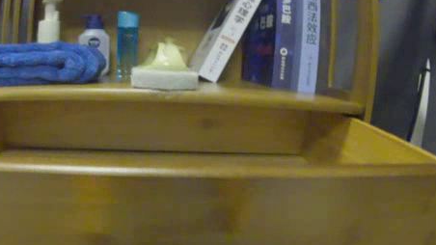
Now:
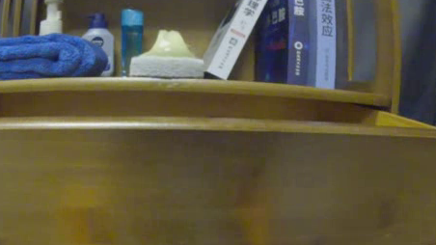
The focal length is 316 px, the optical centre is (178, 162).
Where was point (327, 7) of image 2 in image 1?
[313, 16]
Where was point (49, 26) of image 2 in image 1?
[48, 26]
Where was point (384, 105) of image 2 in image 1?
[358, 113]
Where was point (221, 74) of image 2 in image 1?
[211, 77]
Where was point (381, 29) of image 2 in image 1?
[361, 43]
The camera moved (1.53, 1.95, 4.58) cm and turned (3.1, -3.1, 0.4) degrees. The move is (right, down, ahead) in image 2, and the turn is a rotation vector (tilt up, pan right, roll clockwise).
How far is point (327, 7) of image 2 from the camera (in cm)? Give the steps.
Match in image 1: (313, 16)
Lens distortion: too large to triangulate
Estimated depth ≈ 38.7 cm
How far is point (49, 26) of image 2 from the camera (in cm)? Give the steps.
Match in image 1: (48, 26)
Lens distortion: too large to triangulate
Estimated depth ≈ 50.3 cm
